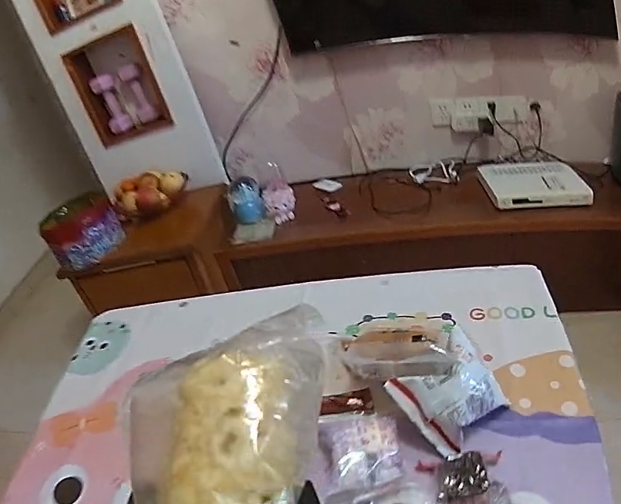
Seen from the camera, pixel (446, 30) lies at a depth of 1.31 m.
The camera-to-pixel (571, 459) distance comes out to 0.35 m.
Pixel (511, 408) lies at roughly 0.42 m from the camera.
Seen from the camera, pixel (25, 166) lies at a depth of 2.52 m.
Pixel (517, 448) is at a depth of 0.38 m.
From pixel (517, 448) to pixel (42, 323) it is 2.28 m.
